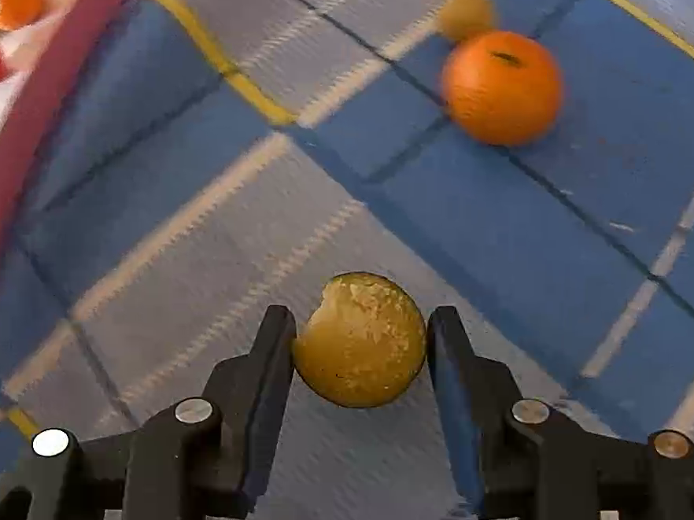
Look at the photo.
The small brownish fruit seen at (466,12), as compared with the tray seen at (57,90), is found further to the right in the image.
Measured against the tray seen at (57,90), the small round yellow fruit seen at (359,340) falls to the right in the image.
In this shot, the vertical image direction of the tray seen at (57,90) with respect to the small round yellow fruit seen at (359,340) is up.
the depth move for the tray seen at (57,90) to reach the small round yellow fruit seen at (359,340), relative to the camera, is closer
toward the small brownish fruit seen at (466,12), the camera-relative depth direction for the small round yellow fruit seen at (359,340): farther
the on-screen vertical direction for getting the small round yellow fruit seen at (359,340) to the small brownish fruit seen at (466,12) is up
